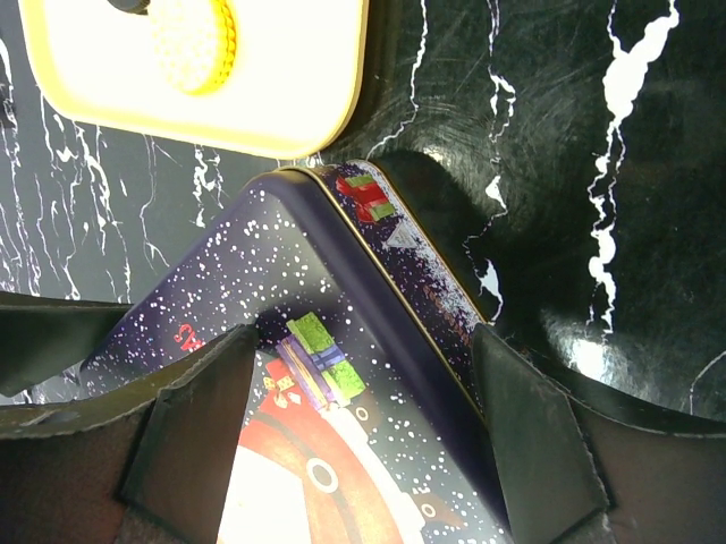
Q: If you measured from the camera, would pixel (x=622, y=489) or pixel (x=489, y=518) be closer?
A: Pixel (x=622, y=489).
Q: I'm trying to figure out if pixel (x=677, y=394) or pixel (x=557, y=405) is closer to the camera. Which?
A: Pixel (x=557, y=405).
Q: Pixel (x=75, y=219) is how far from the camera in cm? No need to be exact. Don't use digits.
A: Thirty-one centimetres.
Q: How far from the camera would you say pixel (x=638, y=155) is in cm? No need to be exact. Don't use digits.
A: Thirteen centimetres.
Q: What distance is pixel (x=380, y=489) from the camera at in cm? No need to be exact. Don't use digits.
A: Fourteen centimetres.
